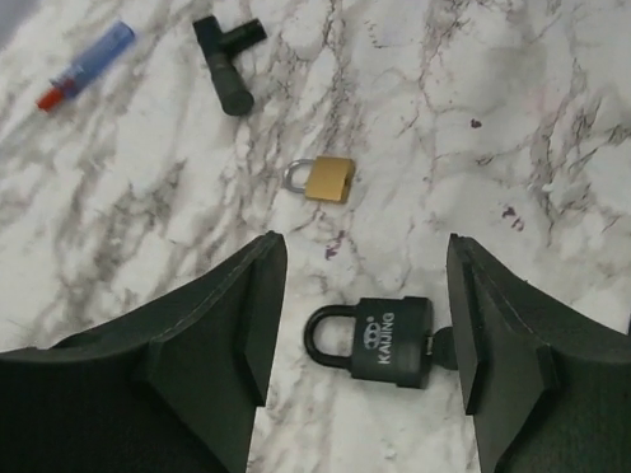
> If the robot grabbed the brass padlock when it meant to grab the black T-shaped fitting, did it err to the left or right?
right
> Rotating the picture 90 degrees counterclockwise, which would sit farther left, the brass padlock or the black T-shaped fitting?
the black T-shaped fitting
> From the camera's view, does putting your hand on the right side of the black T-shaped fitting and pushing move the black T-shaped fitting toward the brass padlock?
no
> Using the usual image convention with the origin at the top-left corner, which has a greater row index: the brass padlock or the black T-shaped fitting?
the brass padlock
